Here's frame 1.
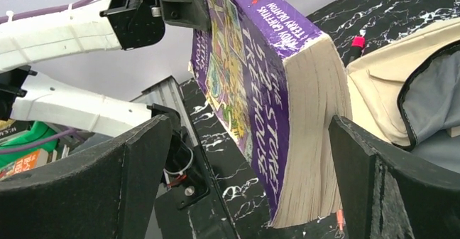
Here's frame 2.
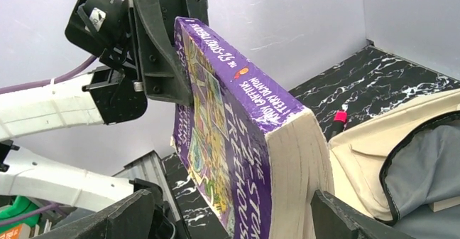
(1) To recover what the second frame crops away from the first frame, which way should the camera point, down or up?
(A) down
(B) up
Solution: (A) down
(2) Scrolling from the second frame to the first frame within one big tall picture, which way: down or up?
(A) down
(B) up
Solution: (A) down
